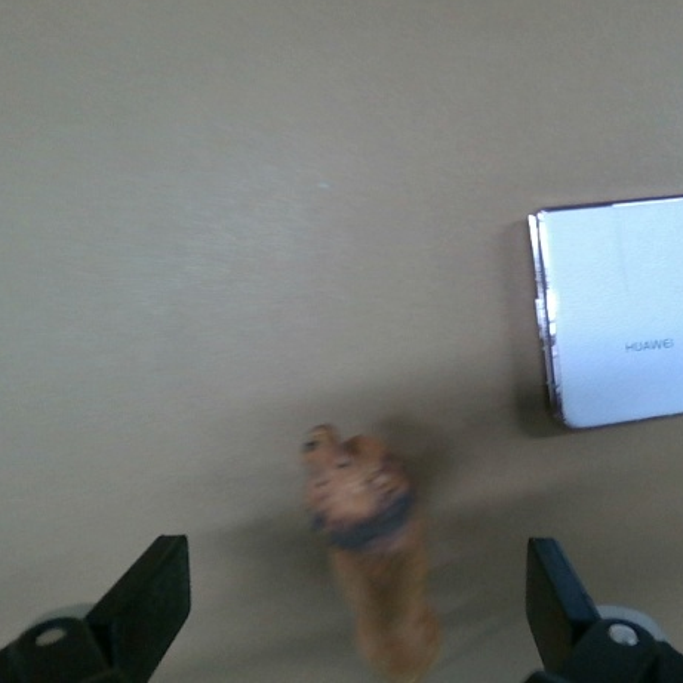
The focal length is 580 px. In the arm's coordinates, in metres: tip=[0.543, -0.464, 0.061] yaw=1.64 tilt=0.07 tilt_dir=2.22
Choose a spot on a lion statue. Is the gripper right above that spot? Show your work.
Lion statue: pixel (369, 566)
Spot straight below the gripper: (360, 529)
Error right in the image ≈ 0.003 m
Error up in the image ≈ -0.015 m
Image right, in the arm's axes = (cos(yaw), sin(yaw)) = (cos(1.64), sin(1.64)) = (-0.069, 0.998)
Image up, in the arm's axes = (-sin(yaw), cos(yaw)) = (-0.998, -0.069)
Move = error right × image right + error up × image up = 0.003 × (-0.069, 0.998) + (-0.015) × (-0.998, -0.069) = (0.015, 0.004) m
Goal = tip + move = (0.543, -0.464) + (0.015, 0.004) = (0.558, -0.460) m
Length of the move = √(0.015² + 0.004²) = 0.016 m
Lined up (within 0.02 m)? 0.016 < 0.02, so yes
